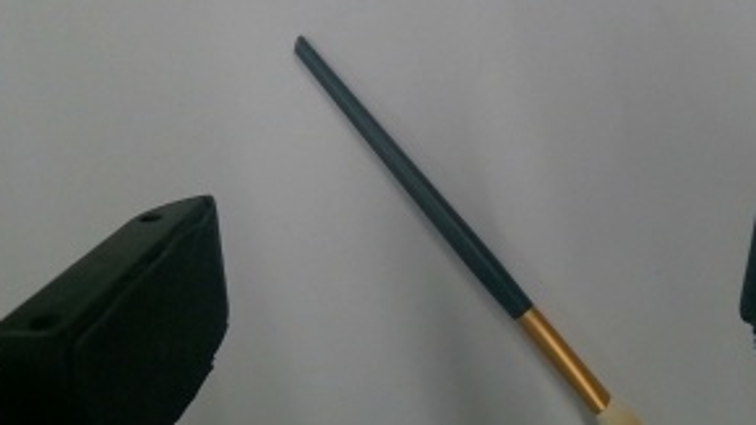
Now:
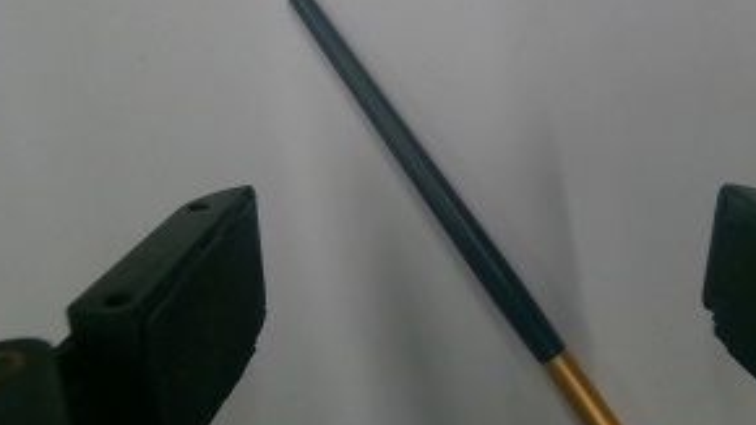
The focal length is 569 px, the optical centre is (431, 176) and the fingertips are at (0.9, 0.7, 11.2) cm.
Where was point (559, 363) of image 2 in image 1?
[529, 318]
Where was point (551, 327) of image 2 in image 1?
[521, 290]
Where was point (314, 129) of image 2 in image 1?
[319, 150]
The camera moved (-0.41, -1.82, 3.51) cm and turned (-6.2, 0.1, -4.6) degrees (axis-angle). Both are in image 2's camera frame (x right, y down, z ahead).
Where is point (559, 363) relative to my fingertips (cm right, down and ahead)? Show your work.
Same point in image 1: (529, 318)
Lens distortion: small
With the camera's turn undone = (529, 318) rotated by (6.2, -0.1, 4.6) degrees = (517, 261)
Shift in y = 261 - 363 = -102 px
Pixels from centre = 261 - 176 = 85 px
Depth = (focal length * move down - pixels from centre * move ahead) / shift = (569 * (-1.82) - 85 * 3.51) / (-102) = (-1035.58 - 298.35) / (-102) = -1333.93 / (-102) = 13.1 cm
Right of the camera = (x - centre x) * depth / focal length = (559 - 431) * 13.1 / 569 = 2.9 cm
Down from the camera = (y - centre y) * depth / focal length = (363 - 176) * 13.1 / 569 = 4.3 cm
From the fingertips = (right, down, depth) - fingertips = (2.9, 4.3, 13.1) - (0.9, 0.7, 11.2) = (2.0, 3.6, 1.9) cm
Would closing now pinch that exact spot? no
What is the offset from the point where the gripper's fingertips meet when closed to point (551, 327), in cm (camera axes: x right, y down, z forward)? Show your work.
Same point in image 1: (521, 290)
Lens distortion: small
With the camera's turn undone = (521, 290) rotated by (6.2, -0.1, 4.6) degrees = (512, 234)
Shift in y = 234 - 327 = -93 px
Pixels from centre = 234 - 176 = 58 px
Depth = (focal length * move down - pixels from centre * move ahead) / shift = (569 * (-1.82) - 58 * 3.51) / (-93) = (-1035.58 - 203.58) / (-93) = -1239.16 / (-93) = 13.3 cm
Right of the camera = (x - centre x) * depth / focal length = (551 - 431) * 13.3 / 569 = 2.8 cm
Down from the camera = (y - centre y) * depth / focal length = (327 - 176) * 13.3 / 569 = 3.5 cm
From the fingertips = (right, down, depth) - fingertips = (2.8, 3.5, 13.3) - (0.9, 0.7, 11.2) = (1.9, 2.8, 2.1) cm
Would closing now pinch that exact spot? no
